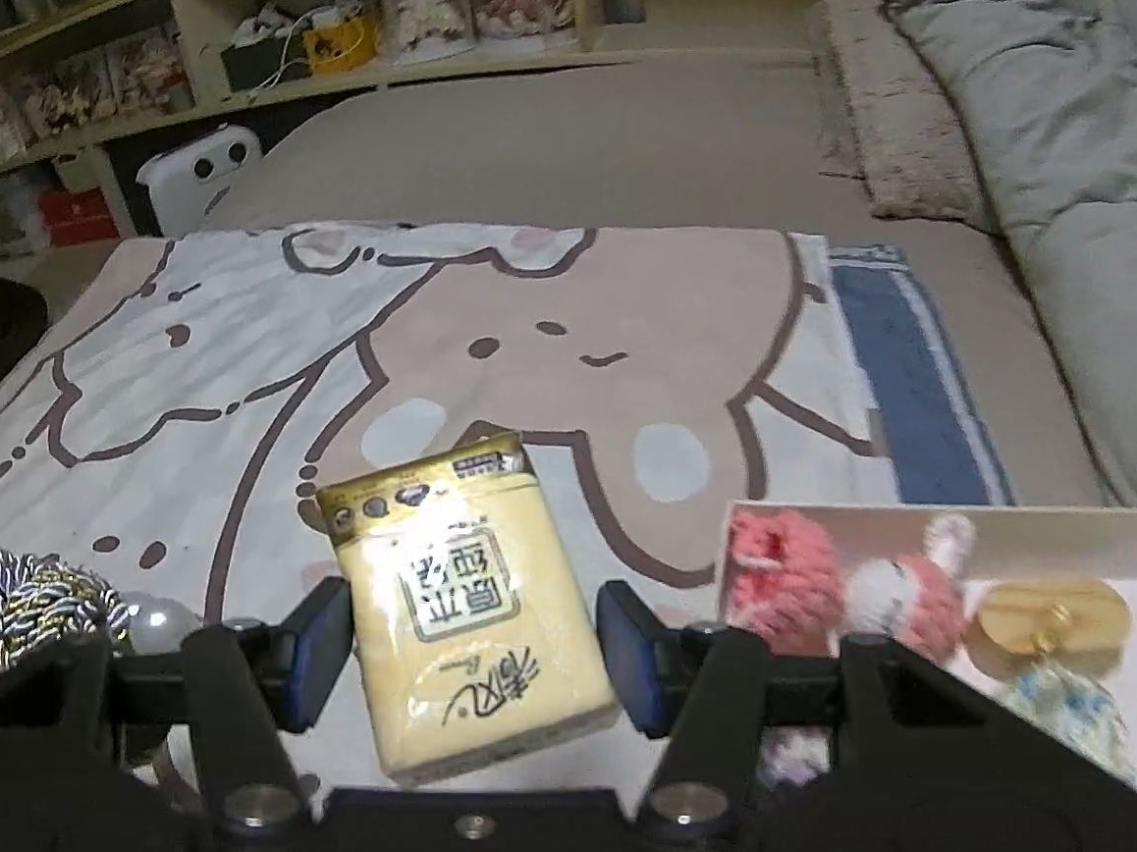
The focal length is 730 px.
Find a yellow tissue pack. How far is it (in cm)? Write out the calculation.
Location: (478, 652)
Edge pixels: (356, 642), (572, 575)
Size in the image = √((572 - 356)² + (642 - 575)²) = 226 px
Actual size ≈ 4.3 cm
Depth = focal length × actual size / size in the image = 730 × 4.3 / 226 = 13.9 cm
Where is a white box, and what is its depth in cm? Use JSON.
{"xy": [1041, 546], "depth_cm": 28.2}
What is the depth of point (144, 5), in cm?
124.0
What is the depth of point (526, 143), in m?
0.833
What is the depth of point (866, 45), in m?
0.669
